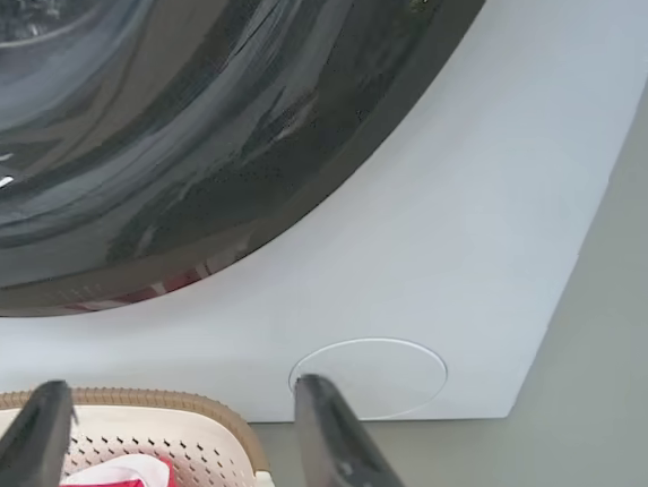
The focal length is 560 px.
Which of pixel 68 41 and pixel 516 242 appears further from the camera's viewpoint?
pixel 516 242

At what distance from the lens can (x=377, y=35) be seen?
217mm

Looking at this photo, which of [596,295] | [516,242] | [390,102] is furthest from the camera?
[596,295]

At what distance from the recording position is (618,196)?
2.064ft

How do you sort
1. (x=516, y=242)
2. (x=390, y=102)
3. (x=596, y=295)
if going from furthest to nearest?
(x=596, y=295), (x=516, y=242), (x=390, y=102)

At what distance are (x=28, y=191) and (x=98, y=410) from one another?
0.168 metres

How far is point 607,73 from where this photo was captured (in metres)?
0.278

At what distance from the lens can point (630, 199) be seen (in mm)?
626

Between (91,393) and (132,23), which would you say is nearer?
(132,23)

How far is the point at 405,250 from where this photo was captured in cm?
34.2

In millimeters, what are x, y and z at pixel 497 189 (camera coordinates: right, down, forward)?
(82, -24, 316)

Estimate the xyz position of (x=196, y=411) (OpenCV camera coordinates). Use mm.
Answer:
(-79, 107, 345)

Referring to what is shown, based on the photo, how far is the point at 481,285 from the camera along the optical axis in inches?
14.38

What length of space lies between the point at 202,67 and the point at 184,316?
0.183 meters

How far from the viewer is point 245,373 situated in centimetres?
42.1

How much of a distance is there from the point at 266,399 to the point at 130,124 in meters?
0.267

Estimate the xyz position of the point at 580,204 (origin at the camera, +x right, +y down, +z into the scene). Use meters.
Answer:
(0.124, -0.017, 0.326)

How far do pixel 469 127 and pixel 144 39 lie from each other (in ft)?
0.492

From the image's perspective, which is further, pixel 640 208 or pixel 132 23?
pixel 640 208

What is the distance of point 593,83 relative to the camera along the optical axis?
0.281m

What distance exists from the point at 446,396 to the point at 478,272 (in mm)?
137

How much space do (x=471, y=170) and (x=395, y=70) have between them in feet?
0.325

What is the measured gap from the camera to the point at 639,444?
45.1cm
